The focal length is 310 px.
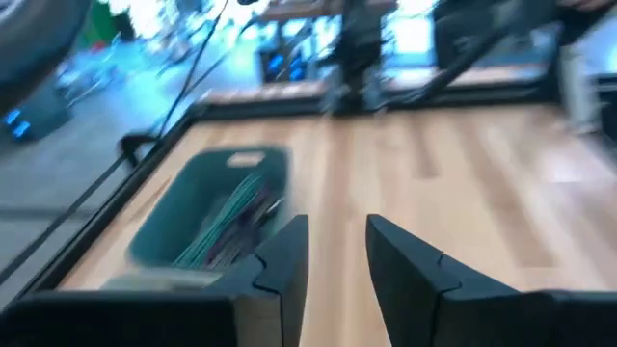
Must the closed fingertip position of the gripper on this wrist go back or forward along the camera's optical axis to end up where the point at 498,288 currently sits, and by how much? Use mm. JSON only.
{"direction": "back", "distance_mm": 50}

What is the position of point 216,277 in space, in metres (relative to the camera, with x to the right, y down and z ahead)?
(-0.082, 0.088, 0.272)

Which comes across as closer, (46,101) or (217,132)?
(217,132)

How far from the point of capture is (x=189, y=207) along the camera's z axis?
417 mm

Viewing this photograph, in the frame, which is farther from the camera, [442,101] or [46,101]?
[46,101]

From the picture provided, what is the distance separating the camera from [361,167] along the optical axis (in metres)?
0.51

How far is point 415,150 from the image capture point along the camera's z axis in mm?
520

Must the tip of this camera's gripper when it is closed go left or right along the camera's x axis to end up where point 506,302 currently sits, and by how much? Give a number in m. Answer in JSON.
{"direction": "right", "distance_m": 0.016}

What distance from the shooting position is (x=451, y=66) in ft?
1.88

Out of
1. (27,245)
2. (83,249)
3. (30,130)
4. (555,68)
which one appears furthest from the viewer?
(30,130)

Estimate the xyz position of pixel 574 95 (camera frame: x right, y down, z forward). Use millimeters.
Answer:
(441, -135, 517)

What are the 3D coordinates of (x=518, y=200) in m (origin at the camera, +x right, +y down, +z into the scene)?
(0.270, 0.031, 0.403)

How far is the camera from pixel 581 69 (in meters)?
0.52

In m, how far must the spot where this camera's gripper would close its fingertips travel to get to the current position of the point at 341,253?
0.28

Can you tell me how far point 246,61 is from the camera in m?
3.72

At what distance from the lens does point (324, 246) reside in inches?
15.22

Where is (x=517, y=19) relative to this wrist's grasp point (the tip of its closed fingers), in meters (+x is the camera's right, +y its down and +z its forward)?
(0.183, -0.166, 0.179)

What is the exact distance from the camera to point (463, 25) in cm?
191.9

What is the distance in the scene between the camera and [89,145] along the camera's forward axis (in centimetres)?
267.3

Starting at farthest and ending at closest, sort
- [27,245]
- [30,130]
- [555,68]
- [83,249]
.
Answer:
[30,130] > [27,245] > [555,68] > [83,249]

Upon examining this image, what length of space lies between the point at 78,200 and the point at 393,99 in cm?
222.5

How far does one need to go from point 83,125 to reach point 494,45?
11.691 ft

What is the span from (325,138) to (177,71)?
13.011 feet

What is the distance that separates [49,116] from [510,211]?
383.7 centimetres

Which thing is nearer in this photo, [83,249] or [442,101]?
[83,249]

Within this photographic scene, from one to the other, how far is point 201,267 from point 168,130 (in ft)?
1.28

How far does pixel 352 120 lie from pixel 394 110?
0.09 metres
